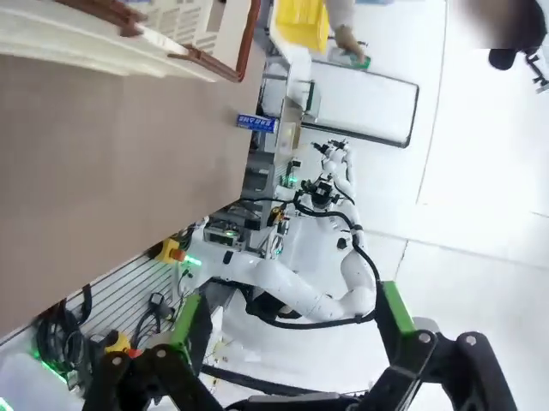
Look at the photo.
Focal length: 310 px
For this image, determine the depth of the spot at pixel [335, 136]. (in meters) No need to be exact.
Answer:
Depth: 4.42 meters.
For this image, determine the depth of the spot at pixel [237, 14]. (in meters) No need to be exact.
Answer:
Depth: 0.36 meters.
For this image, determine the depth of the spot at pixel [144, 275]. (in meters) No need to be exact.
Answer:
Depth: 0.89 meters.
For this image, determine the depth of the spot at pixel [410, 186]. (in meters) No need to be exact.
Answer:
Depth: 4.33 meters.
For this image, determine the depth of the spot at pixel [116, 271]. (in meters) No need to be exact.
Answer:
Depth: 0.74 meters.
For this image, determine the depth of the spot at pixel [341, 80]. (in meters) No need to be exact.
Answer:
Depth: 4.23 meters.
